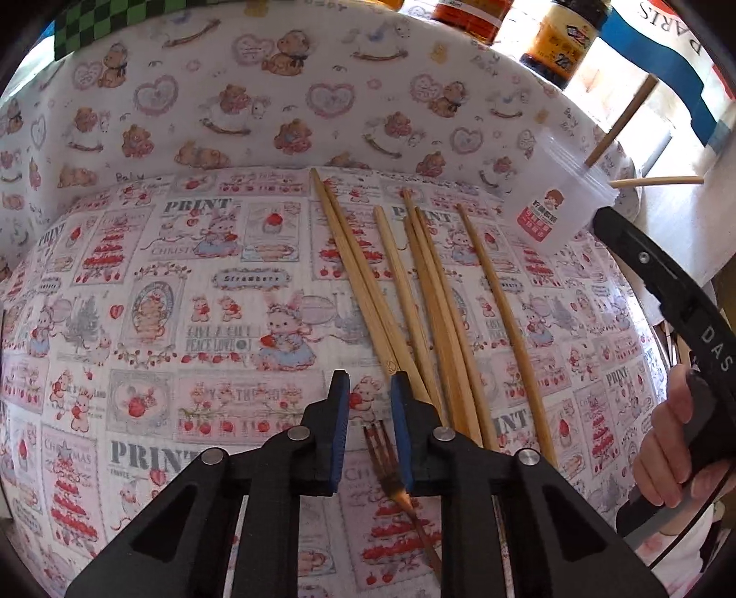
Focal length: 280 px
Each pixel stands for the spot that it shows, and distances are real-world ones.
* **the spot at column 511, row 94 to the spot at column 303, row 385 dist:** 0.28 m
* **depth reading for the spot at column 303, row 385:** 0.13 m
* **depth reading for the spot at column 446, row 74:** 0.16 m
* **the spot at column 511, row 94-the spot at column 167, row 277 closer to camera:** the spot at column 167, row 277
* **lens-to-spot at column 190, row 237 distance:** 0.15 m
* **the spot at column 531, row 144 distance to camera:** 0.23 m
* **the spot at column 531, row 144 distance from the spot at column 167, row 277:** 0.34 m
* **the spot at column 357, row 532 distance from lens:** 0.09 m
